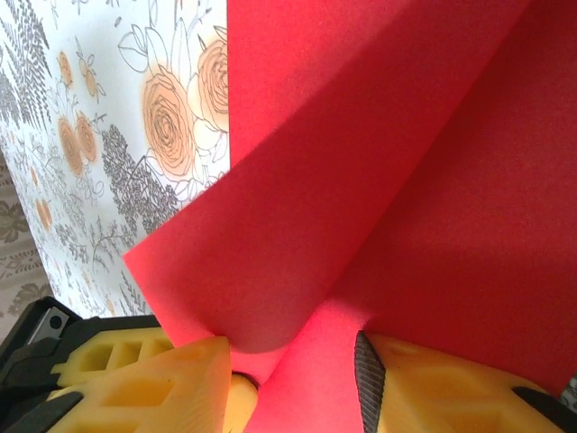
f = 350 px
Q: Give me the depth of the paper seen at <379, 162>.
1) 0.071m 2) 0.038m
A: 1)
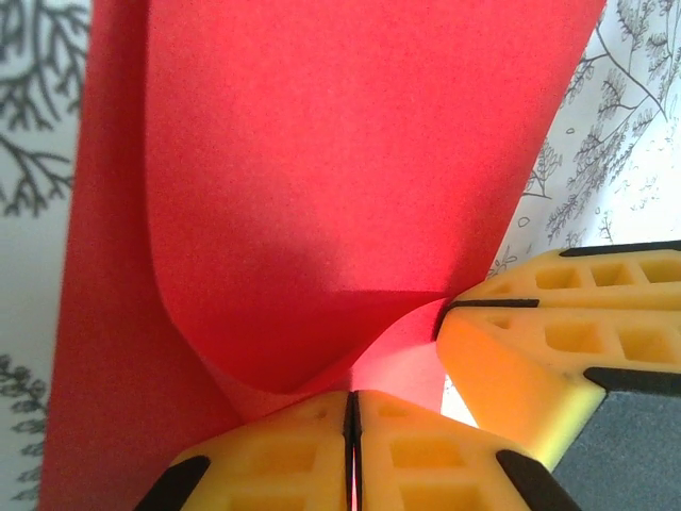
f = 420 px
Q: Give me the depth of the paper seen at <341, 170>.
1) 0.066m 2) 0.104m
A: 1)
